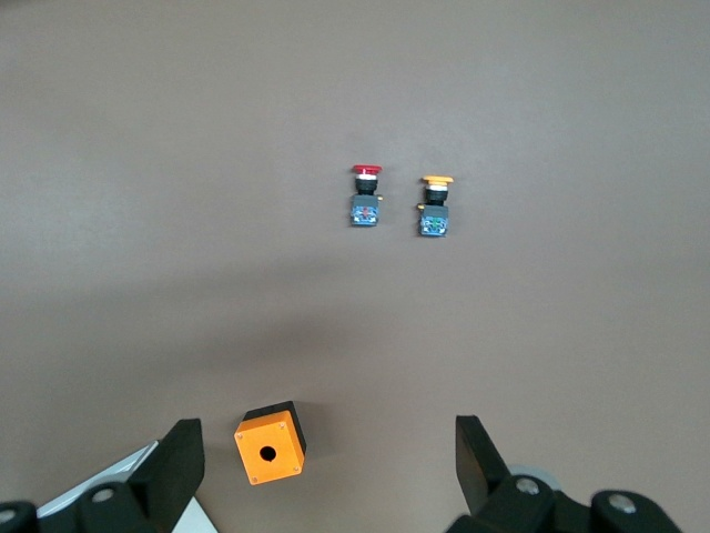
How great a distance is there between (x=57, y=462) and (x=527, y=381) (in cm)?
70.4

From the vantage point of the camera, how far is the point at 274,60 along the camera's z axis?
21.76 inches

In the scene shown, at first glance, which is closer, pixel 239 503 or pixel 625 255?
pixel 625 255

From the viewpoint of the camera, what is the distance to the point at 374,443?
625 mm

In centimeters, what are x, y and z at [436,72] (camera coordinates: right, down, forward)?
(10.2, -25.3, 55.2)

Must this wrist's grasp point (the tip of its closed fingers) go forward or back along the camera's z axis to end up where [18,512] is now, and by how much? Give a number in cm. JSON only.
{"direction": "back", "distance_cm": 6.7}

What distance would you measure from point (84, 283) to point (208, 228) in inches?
7.66

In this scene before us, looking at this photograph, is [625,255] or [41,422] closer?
[625,255]

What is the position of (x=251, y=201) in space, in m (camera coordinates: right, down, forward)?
(-0.143, -0.090, 0.579)

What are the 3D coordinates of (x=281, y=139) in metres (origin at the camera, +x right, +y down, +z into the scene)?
(-0.101, -0.170, 0.567)

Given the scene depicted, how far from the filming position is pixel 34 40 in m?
0.553

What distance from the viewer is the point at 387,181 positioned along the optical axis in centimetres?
57.3

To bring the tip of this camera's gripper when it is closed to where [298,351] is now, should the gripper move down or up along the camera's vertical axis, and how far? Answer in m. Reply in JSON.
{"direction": "down", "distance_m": 0.058}

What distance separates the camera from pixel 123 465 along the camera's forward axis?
2.009 feet

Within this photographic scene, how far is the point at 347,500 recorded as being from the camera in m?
0.639

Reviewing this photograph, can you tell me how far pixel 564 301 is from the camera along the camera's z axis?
59.2cm

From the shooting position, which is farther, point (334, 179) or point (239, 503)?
point (239, 503)

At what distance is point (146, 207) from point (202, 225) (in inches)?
3.13

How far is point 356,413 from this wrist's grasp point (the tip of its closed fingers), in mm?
479

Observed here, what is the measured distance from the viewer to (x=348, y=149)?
568 millimetres

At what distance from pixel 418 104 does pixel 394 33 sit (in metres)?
0.094

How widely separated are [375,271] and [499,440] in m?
0.308

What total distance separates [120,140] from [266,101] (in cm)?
20.4

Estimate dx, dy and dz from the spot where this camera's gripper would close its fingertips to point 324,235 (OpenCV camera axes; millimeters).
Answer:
(-34, -104, 420)

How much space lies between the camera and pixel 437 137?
1.849 feet
